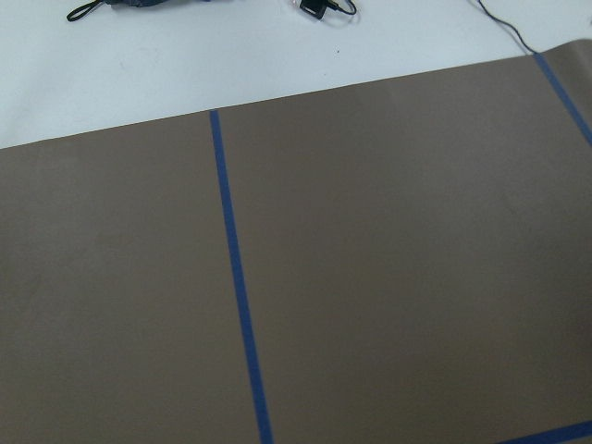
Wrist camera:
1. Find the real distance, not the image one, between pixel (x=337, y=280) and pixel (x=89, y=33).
18.4 inches
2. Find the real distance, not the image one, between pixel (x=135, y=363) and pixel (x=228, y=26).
17.1 inches
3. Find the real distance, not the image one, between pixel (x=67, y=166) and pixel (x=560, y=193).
20.6 inches
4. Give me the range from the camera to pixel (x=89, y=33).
22.4 inches
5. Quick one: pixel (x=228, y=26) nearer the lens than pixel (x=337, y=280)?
nope
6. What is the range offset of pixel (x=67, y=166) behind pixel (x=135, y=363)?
3.6 inches
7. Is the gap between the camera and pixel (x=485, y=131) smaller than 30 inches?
yep
